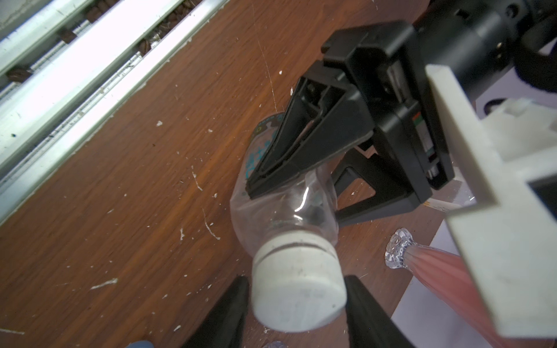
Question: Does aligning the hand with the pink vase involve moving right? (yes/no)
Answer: yes

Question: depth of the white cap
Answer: approximately 7.7 cm

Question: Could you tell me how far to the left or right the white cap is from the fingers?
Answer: right by 0.4 cm

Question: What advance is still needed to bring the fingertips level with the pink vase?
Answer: approximately 19.0 cm

